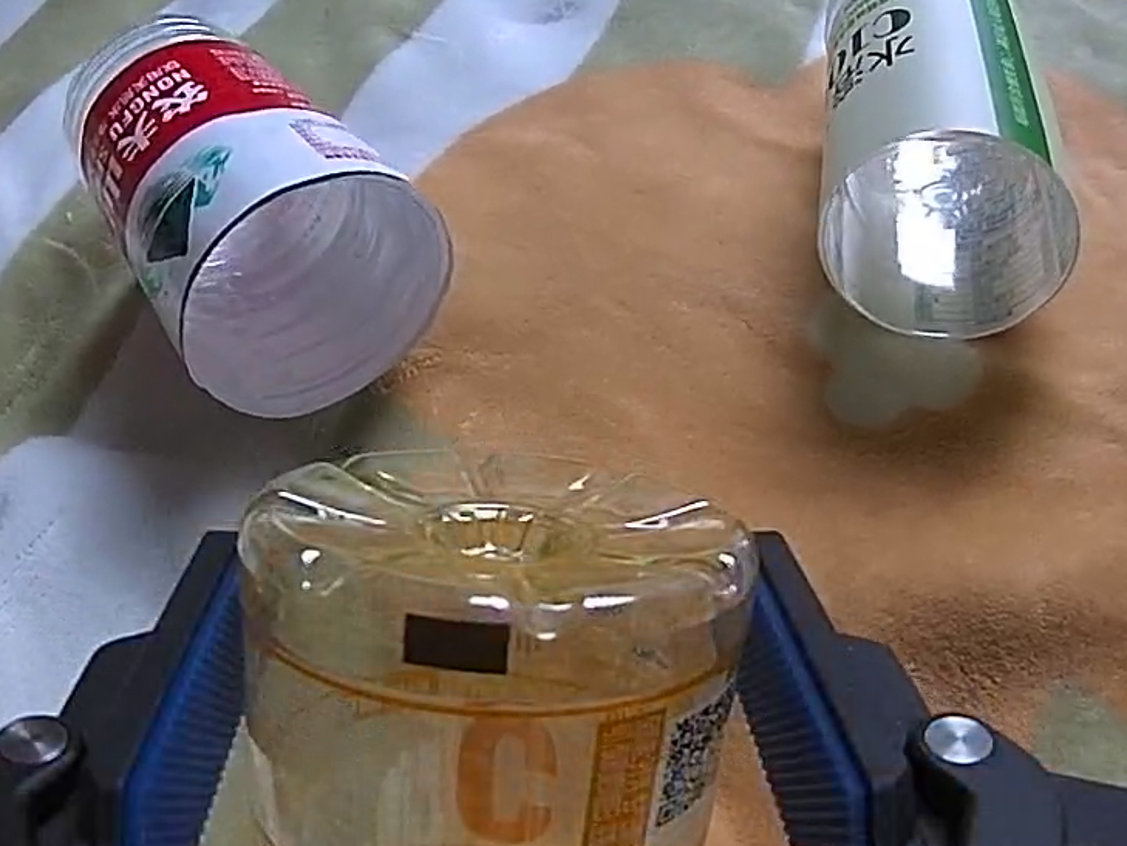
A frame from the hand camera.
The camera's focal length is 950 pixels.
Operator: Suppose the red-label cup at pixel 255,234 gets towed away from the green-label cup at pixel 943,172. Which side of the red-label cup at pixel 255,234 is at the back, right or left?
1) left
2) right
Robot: 2
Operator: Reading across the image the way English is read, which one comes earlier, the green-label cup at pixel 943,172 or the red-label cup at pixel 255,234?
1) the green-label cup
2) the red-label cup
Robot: 2
